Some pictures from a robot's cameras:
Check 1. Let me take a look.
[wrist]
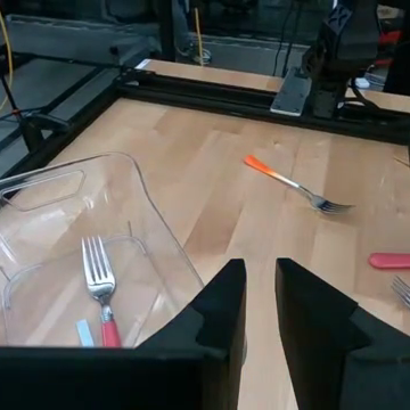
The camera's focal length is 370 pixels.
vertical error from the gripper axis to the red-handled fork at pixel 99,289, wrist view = down: 14.3 cm
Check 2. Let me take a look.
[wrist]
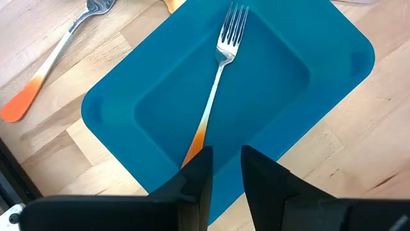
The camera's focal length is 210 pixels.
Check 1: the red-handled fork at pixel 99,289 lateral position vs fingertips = left: 13.3 cm
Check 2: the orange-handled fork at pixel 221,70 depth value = 20.7 cm
